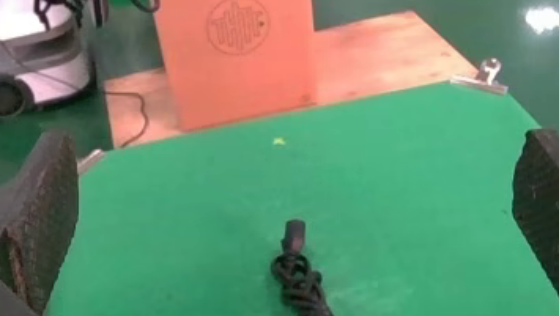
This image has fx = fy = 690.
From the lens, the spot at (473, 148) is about 77.5 cm away.
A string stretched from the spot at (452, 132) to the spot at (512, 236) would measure 17.3 cm.
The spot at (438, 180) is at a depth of 73.4 cm.
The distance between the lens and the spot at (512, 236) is 66.6 cm.
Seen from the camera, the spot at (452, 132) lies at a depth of 80.1 cm.
